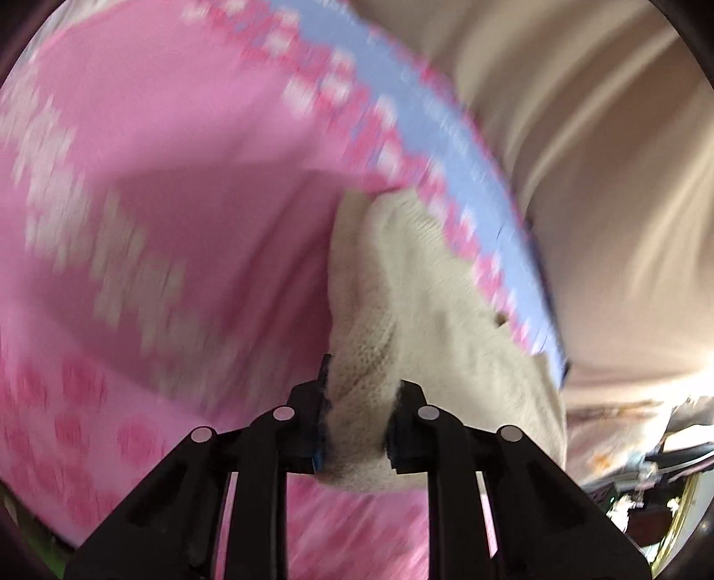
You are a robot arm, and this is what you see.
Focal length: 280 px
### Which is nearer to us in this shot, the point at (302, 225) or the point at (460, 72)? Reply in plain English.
Looking at the point at (302, 225) and the point at (460, 72), the camera sits closer to the point at (302, 225).

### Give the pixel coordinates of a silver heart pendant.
This photo doesn't show any silver heart pendant.

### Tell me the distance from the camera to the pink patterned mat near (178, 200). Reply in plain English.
The pink patterned mat near (178, 200) appears at a camera distance of 14.0 centimetres.

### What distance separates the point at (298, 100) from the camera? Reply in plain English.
Along the camera's viewing axis, the point at (298, 100) is 19.7 centimetres out.

